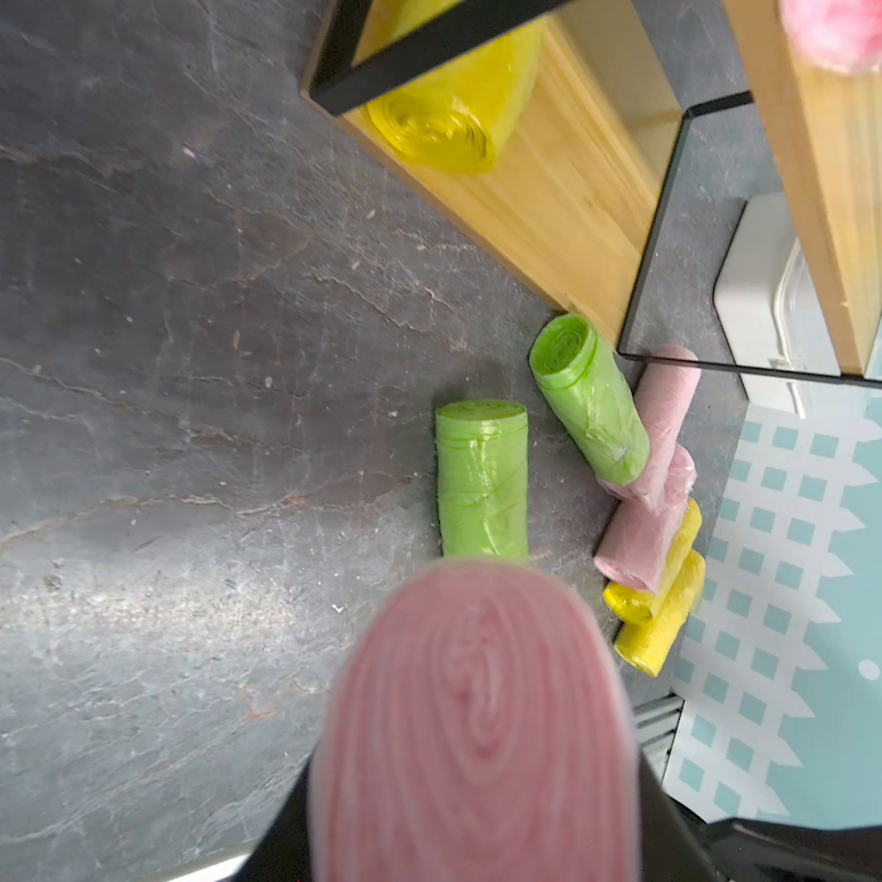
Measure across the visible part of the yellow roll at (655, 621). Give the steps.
Actual size ≈ 12.8 cm
Edges: (631, 665), (696, 552)
Apparent size = sqrt((696 - 631)^2 + (665 - 552)^2) = 130 px
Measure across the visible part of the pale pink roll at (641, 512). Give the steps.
Actual size ≈ 5.5 cm
Edges: (619, 505), (680, 525)
Apparent size = sqrt((680 - 619)^2 + (525 - 505)^2) = 64 px
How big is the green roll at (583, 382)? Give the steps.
Actual size ≈ 13.4 cm
Edges: (549, 323), (638, 475)
Apparent size = sqrt((638 - 549)^2 + (475 - 323)^2) = 176 px
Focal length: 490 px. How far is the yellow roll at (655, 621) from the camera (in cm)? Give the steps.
Depth = focal length * actual size / apparent size = 490 * 12.8 / 130 = 48.2 cm
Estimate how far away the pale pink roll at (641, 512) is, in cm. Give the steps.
Depth = focal length * actual size / apparent size = 490 * 5.5 / 64 = 42.1 cm
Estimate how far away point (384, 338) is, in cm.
25.8
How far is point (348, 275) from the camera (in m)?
0.237
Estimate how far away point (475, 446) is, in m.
0.267
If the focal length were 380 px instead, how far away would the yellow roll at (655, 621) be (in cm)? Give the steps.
Depth = focal length * actual size / apparent size = 380 * 12.8 / 130 = 37.4 cm
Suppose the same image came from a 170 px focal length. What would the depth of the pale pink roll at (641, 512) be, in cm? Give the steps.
Depth = focal length * actual size / apparent size = 170 * 5.5 / 64 = 14.6 cm
